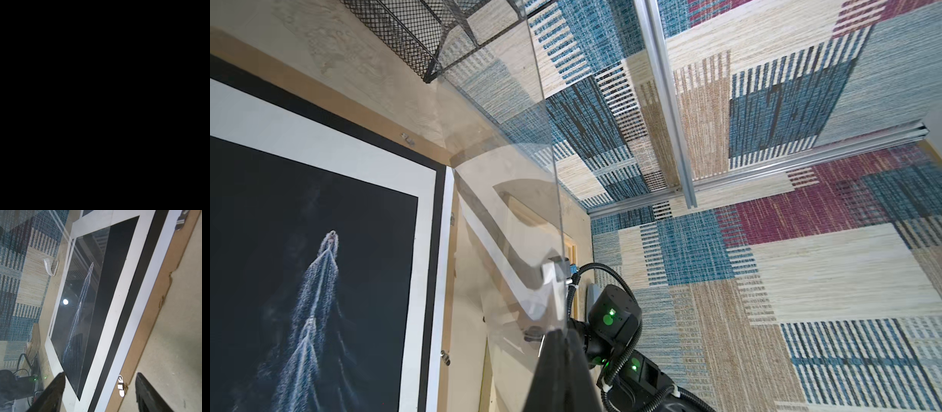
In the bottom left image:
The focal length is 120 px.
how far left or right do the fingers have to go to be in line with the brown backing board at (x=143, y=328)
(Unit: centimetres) Probably 5.4cm right.
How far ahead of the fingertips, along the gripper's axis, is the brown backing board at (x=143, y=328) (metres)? That'd be 0.059m.
